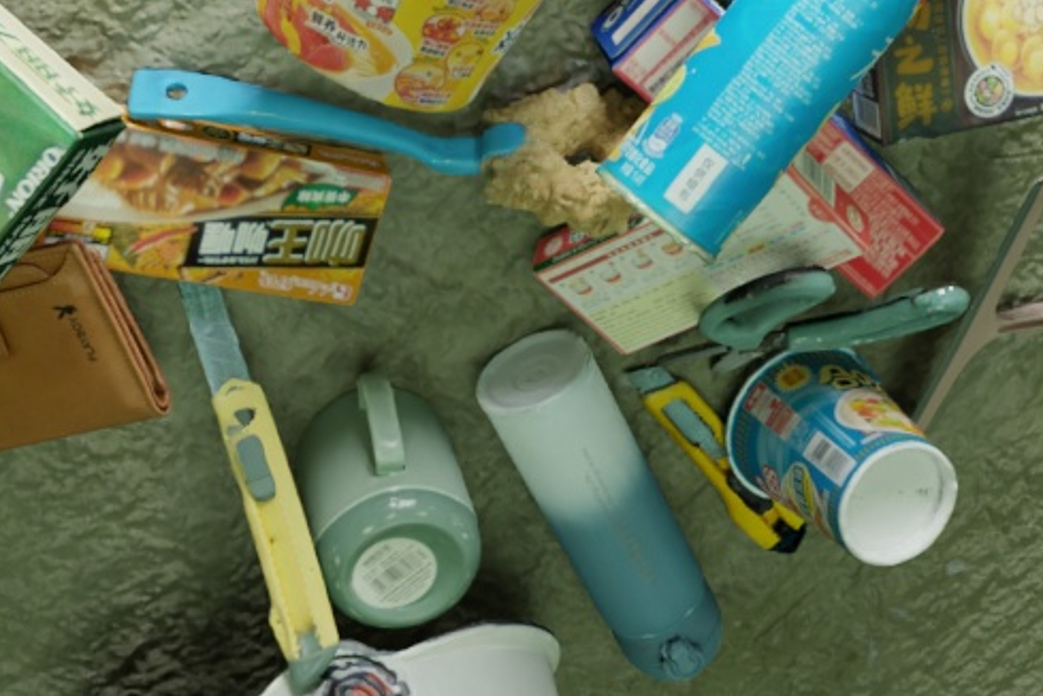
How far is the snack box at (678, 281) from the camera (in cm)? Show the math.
Edges: (537, 275), (814, 164)
Real span across the view ~ 14.9 cm
Span in the image = sqrt((814 - 537)**2 + (275 - 164)**2) = 298 px
Focal length ~ 1960 px
Depth = focal length * real span / span in the image = 1960 * 14.9 / 298 = 98.0 cm
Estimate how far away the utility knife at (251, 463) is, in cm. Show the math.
Edges: (210, 286), (318, 681)
Real span across the view ~ 19.8 cm
Span in the image = sqrt((318 - 210)**2 + (681 - 286)**2) = 409 px
Depth = focal length * real span / span in the image = 1960 * 19.8 / 409 = 94.9 cm
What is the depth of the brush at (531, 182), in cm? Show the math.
Edges: (131, 85), (636, 215)
Real span across the view ~ 24.7 cm
Span in the image = sqrt((636 - 131)**2 + (215 - 85)**2) = 521 px
Depth = focal length * real span / span in the image = 1960 * 24.7 / 521 = 92.9 cm
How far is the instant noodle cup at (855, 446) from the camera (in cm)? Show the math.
Edges: (742, 384), (951, 516)
Real span across the view ~ 13.3 cm
Span in the image = sqrt((951 - 742)**2 + (516 - 384)**2) = 247 px
Depth = focal length * real span / span in the image = 1960 * 13.3 / 247 = 105.5 cm
